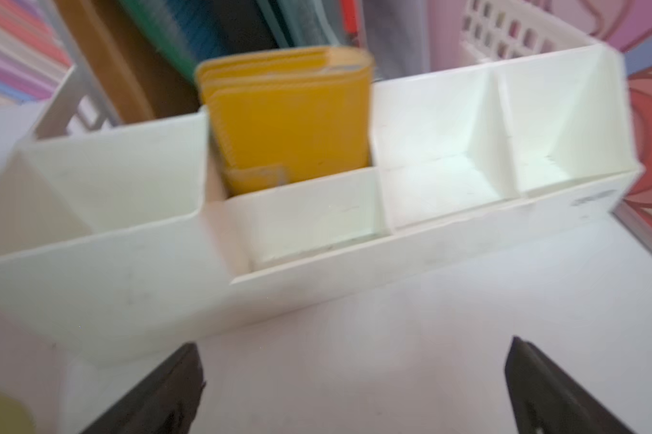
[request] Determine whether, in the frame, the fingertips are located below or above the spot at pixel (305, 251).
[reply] Below.
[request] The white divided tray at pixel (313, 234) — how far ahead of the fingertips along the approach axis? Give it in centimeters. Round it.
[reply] 9 cm.
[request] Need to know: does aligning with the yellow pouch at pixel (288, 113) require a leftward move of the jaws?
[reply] Yes.
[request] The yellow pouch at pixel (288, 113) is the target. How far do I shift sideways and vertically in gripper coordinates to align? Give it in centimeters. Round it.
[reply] Left 3 cm, up 5 cm.
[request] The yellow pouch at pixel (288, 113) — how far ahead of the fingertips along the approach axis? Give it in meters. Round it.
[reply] 0.08 m.
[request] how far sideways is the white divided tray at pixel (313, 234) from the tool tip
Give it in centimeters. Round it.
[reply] Left 3 cm.
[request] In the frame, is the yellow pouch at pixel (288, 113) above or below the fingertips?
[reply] Above.
